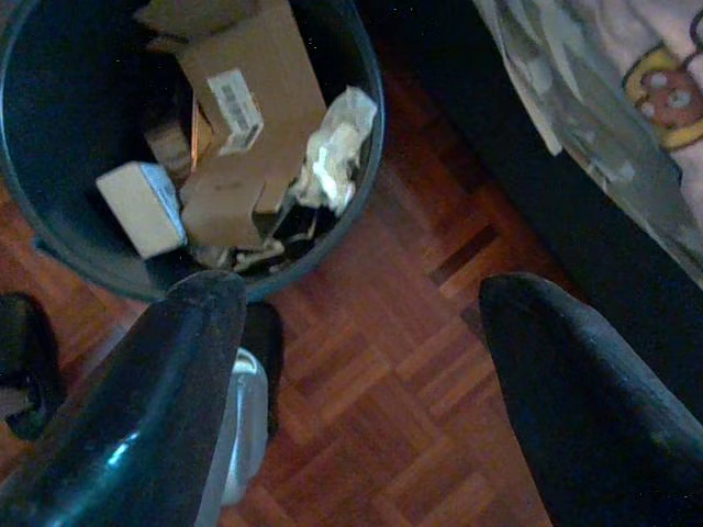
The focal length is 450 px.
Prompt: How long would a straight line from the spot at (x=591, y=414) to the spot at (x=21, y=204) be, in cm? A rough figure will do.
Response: 38 centimetres

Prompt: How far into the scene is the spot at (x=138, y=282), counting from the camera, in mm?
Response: Maybe 361 millimetres.

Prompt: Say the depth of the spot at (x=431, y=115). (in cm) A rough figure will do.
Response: It's roughly 64 centimetres from the lens.

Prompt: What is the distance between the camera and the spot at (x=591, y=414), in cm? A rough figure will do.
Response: It's 6 centimetres away.

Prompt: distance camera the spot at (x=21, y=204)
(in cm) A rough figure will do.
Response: Roughly 32 centimetres from the viewpoint.

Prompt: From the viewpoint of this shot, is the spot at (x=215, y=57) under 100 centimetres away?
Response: yes

